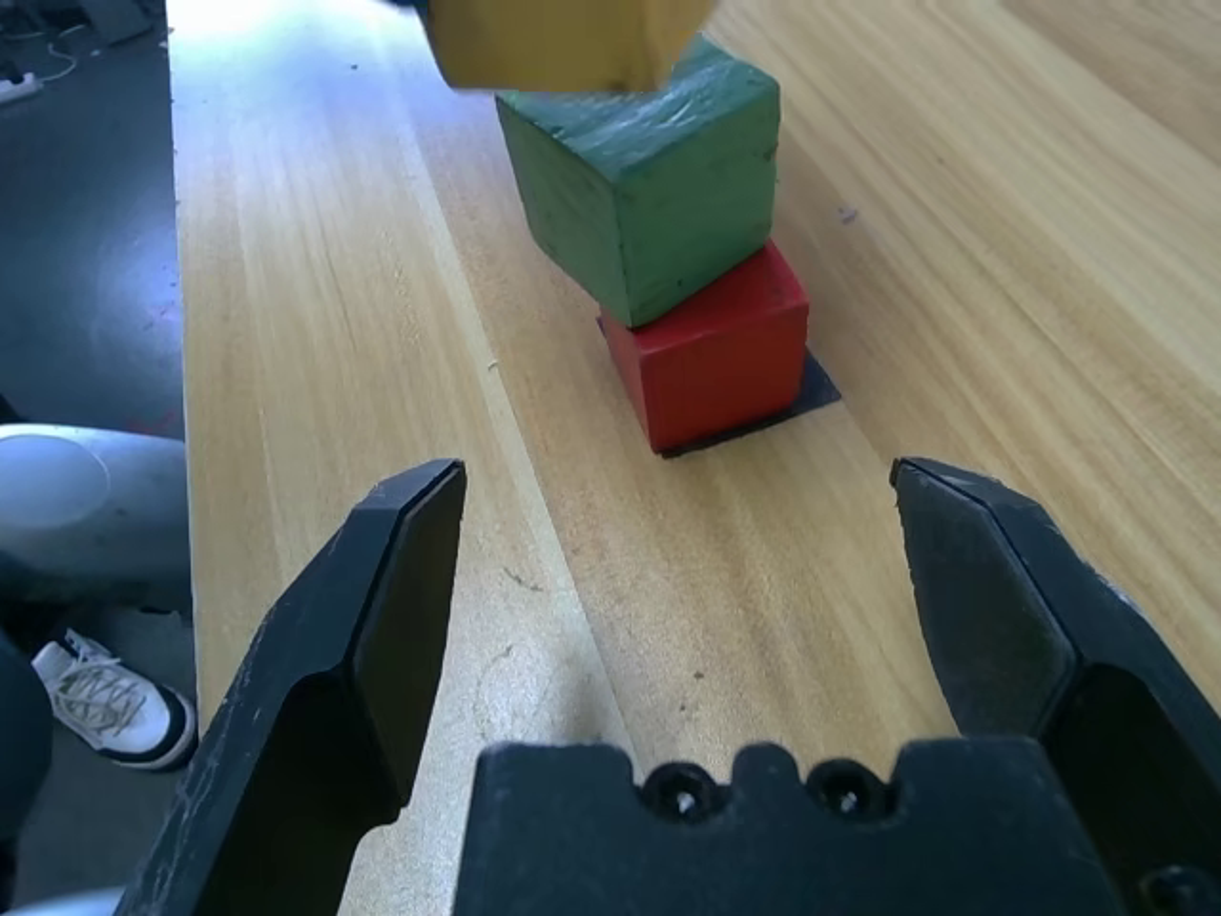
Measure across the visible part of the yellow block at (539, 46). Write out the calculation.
Physical span ~ 4.0 cm
Edge pixels: (432, 46), (685, 46)
Apparent span = 685 - 432 = 253 px
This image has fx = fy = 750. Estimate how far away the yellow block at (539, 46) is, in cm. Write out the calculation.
Distance from the camera = focal length * physical span / apparent span = 750 * 4.0 / 253 = 11.9 cm
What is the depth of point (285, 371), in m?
0.224
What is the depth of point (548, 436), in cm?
19.8
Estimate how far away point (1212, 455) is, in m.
0.168
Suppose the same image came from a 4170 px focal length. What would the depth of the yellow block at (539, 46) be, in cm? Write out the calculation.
Distance from the camera = focal length * physical span / apparent span = 4170 * 4.0 / 253 = 65.9 cm
